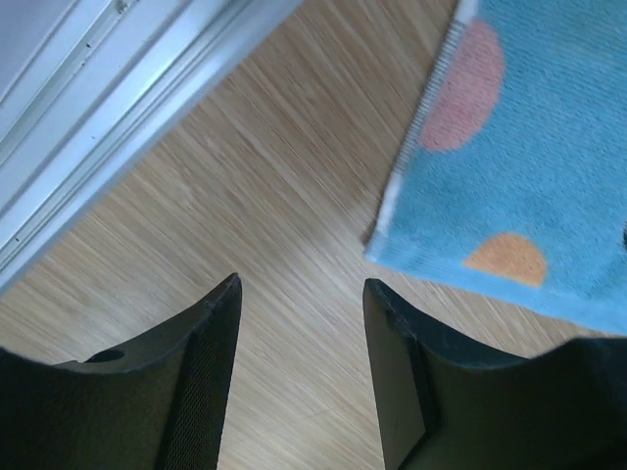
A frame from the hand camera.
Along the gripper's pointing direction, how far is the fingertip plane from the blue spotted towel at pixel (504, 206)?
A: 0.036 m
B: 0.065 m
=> A
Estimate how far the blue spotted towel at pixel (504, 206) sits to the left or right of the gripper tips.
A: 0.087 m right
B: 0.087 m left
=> A
